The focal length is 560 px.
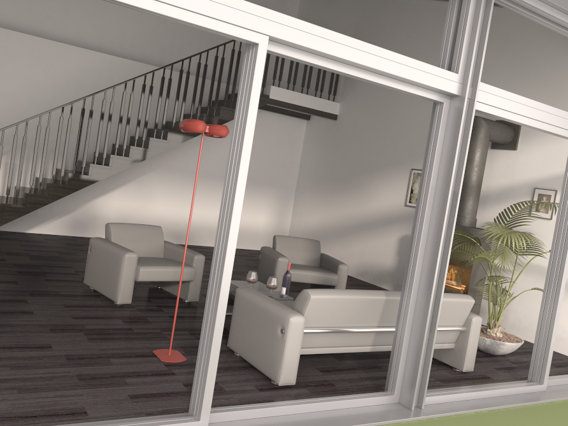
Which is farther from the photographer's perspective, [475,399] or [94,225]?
[94,225]

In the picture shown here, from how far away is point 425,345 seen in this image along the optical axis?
401 cm

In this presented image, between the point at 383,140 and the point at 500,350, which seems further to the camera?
the point at 383,140

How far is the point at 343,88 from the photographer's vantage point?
34.0 ft

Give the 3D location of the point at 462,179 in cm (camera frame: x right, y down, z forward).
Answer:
(124, -23, 392)

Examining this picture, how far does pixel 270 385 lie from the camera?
4.05 meters

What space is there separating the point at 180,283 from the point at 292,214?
7.17 m

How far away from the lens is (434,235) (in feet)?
12.9

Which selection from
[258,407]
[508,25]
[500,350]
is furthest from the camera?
[508,25]

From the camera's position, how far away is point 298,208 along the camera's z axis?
11.2m

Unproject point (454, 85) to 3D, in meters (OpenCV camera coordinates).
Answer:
(1.16, -0.86, 3.81)

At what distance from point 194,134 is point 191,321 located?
4.35m

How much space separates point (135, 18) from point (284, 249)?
5.59 metres

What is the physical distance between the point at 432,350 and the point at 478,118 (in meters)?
3.89

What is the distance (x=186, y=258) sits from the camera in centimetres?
602

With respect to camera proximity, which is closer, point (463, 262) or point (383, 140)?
point (463, 262)

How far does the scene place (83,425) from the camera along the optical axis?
2.99 meters

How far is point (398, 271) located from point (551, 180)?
2761 mm

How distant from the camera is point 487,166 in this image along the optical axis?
24.8ft

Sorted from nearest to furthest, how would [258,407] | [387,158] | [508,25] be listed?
[258,407] < [508,25] < [387,158]

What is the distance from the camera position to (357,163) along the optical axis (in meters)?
9.82

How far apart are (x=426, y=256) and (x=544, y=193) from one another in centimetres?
359

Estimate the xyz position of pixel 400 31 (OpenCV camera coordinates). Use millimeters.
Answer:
(1911, -2985, 9234)
